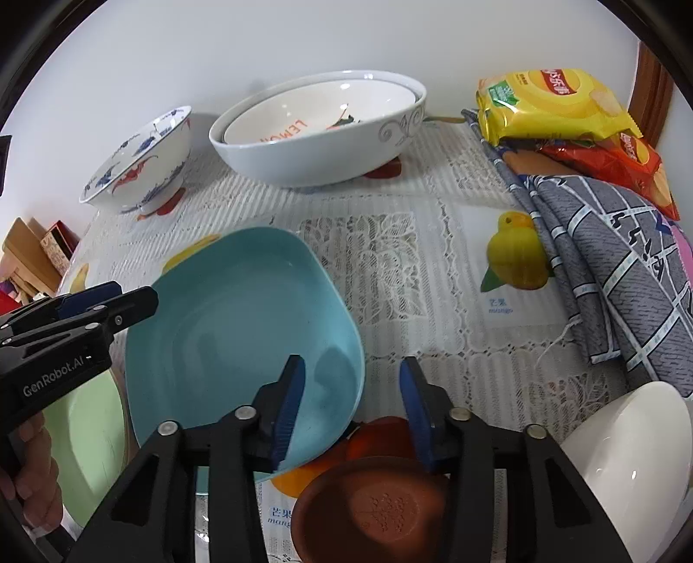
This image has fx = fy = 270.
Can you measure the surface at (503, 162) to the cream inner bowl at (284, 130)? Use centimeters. It comes to 23.3 cm.
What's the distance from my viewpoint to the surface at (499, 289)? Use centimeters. The camera is 15.0 cm from the surface at (499, 289).
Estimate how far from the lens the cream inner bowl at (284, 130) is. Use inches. Roughly 9.8 in from the viewpoint.
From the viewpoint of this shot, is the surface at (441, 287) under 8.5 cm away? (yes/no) no
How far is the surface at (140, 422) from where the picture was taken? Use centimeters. Maybe 10.8 cm.
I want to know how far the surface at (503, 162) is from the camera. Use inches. It's about 8.1 in away.
